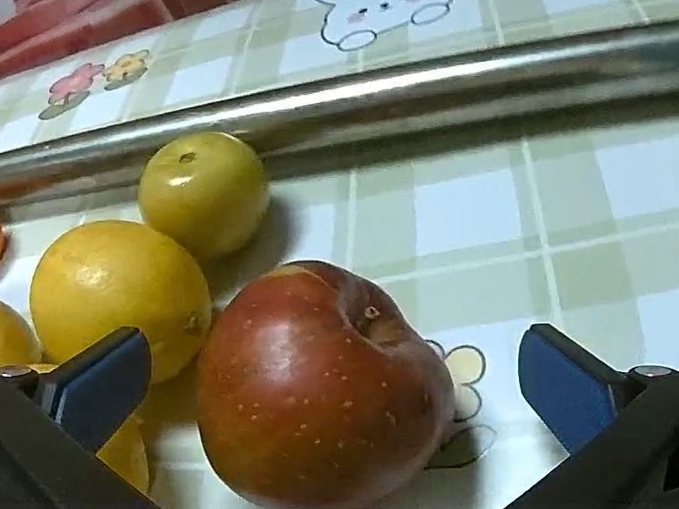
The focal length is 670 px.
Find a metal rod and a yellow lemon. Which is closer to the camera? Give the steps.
Metal rod: at (536, 79), depth: about 22.8 cm
Yellow lemon: at (104, 276), depth: about 19.1 cm
Depths: 19.1 < 22.8
Closer to the camera: yellow lemon
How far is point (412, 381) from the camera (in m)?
0.132
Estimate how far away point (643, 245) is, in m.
0.191
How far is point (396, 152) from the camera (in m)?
0.257
